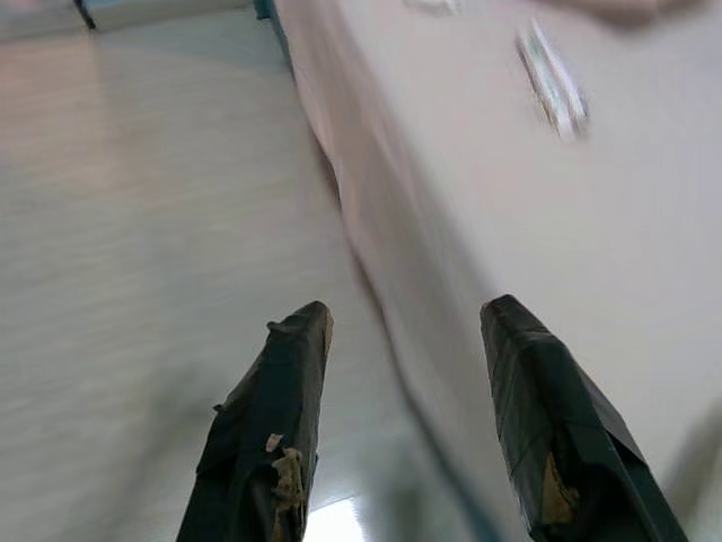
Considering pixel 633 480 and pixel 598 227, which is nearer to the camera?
pixel 633 480

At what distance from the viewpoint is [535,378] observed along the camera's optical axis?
0.07 metres

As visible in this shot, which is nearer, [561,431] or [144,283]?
[561,431]

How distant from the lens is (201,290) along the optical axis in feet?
2.72

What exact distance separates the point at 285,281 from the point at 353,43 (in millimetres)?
458

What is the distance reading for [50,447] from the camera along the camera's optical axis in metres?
0.79

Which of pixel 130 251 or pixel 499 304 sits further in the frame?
pixel 130 251

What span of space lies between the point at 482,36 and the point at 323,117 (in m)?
0.20

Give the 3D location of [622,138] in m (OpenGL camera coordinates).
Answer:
(0.209, 0.101, -0.368)

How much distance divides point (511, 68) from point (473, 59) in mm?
36

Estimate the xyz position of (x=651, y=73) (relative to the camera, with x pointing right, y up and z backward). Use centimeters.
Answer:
(25.3, 16.6, -40.1)

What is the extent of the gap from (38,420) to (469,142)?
86.7 centimetres

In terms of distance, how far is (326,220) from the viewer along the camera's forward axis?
86.9 cm

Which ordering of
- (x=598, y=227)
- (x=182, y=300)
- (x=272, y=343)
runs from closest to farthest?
(x=272, y=343) → (x=598, y=227) → (x=182, y=300)

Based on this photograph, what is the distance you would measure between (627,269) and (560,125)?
0.14m

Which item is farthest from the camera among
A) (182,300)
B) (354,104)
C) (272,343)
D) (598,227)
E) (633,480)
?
(182,300)

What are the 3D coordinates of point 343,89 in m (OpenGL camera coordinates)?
(-0.018, 0.172, -0.453)

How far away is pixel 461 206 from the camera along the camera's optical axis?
348 mm

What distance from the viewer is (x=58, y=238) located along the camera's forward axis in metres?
0.90

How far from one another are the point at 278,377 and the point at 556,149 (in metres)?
0.36

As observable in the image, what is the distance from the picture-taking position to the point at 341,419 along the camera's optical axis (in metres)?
0.69

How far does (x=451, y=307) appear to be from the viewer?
1.062 ft

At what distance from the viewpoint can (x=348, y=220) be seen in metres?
0.56
